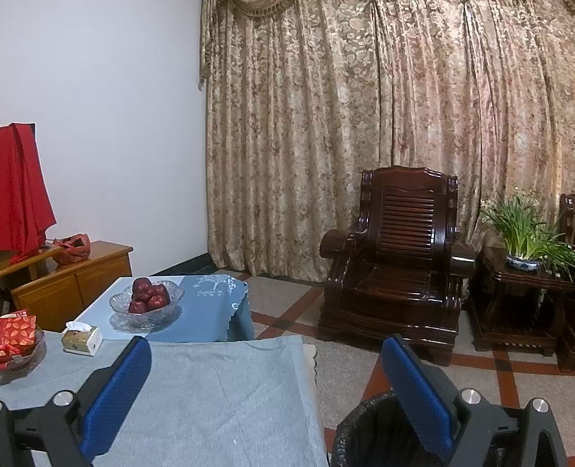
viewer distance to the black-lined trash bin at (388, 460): 47.7 cm
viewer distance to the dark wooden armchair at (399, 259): 184.7 cm
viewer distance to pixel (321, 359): 142.6 cm
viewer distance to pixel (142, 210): 213.1 cm
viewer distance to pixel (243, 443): 42.4 cm
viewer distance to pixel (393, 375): 9.7 cm
